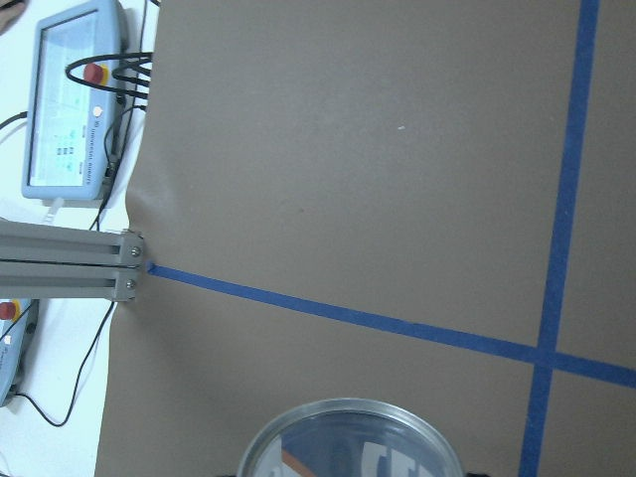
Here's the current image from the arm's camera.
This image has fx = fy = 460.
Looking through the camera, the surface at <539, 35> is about 288 mm away.
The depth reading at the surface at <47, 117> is 732 mm.
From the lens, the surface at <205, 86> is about 442 mm away.
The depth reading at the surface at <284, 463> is 166 mm.
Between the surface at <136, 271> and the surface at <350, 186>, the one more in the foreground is the surface at <350, 186>.
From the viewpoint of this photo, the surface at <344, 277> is 346 mm away.
